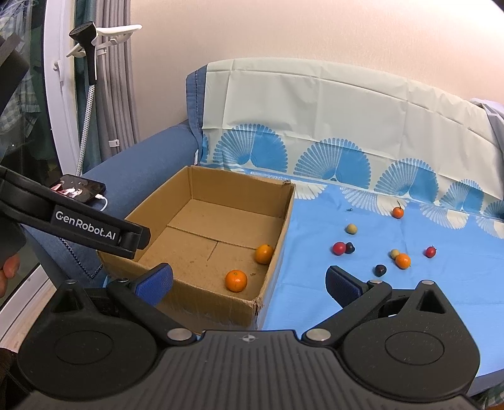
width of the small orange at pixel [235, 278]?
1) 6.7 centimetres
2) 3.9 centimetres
2) 3.9 centimetres

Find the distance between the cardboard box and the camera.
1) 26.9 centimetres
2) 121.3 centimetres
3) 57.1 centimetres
3) 57.1 centimetres

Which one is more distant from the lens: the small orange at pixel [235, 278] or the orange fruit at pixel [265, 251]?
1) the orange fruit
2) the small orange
1) the orange fruit

